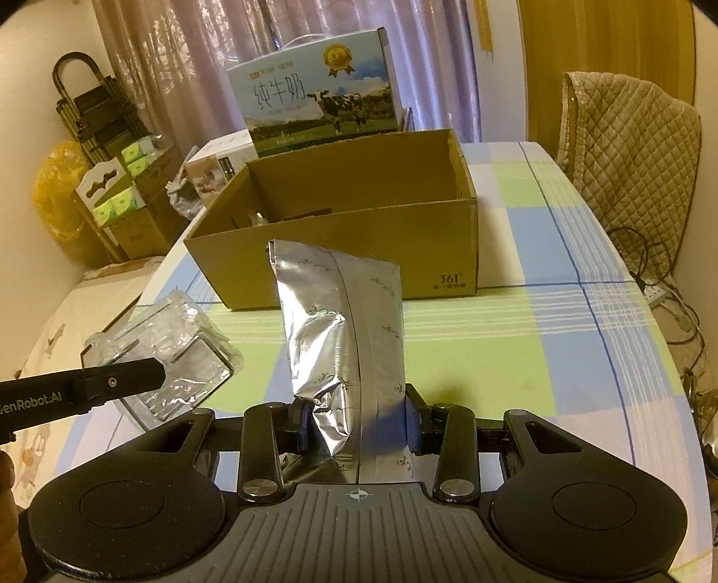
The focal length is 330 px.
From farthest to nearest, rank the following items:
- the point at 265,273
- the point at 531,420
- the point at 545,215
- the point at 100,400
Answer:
the point at 545,215
the point at 265,273
the point at 100,400
the point at 531,420

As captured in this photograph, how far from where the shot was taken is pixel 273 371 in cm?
36.8

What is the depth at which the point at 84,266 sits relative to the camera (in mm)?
1357

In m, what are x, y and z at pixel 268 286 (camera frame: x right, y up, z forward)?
(-0.111, 0.030, 0.405)

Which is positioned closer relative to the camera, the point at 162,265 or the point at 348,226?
the point at 348,226

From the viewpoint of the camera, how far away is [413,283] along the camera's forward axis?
374 mm

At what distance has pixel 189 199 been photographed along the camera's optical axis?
118.3 centimetres

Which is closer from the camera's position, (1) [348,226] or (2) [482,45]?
(1) [348,226]

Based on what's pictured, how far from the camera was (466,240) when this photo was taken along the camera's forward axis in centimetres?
31.8

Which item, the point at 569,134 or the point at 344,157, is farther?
the point at 569,134

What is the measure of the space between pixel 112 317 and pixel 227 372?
1.179 m

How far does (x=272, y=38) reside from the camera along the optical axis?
43.43 inches

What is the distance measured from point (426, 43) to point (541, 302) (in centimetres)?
134.3

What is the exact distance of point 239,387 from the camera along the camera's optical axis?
36.1 cm

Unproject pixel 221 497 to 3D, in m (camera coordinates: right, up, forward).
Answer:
(-0.025, -0.035, 0.052)

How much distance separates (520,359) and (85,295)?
68.26 inches

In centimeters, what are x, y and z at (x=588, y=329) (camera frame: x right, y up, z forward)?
(25.3, -2.0, 30.7)

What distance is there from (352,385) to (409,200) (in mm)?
464

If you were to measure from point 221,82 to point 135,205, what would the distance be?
83.1 cm

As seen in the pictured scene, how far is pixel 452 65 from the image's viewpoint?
111.9 cm

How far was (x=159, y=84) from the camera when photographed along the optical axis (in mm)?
1304

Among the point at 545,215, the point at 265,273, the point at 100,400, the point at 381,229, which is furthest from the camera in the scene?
the point at 545,215

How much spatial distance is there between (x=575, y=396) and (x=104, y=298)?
1.548m
